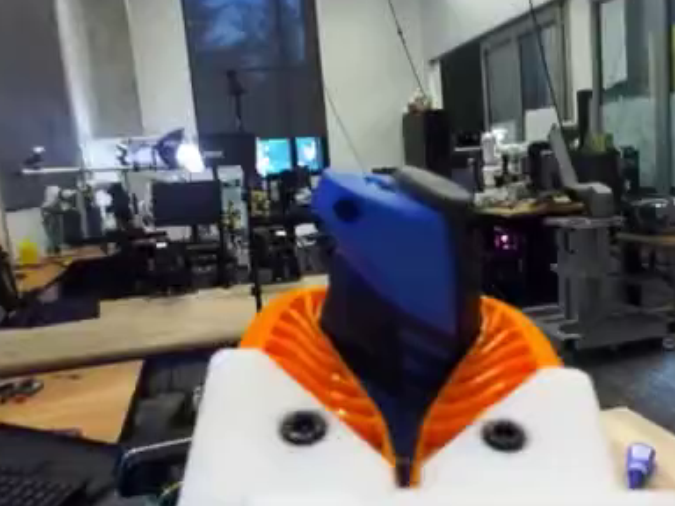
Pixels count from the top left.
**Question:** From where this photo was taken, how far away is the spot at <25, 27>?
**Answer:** About 5.55m.

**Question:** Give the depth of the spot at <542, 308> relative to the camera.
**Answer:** About 4.64m.

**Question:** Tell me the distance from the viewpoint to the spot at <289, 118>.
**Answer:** About 7.26m.

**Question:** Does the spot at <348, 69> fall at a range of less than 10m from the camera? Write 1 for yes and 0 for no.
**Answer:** 1

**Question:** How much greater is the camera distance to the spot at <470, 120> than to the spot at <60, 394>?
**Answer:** About 5.38m.

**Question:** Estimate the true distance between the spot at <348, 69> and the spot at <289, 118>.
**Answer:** About 0.90m.

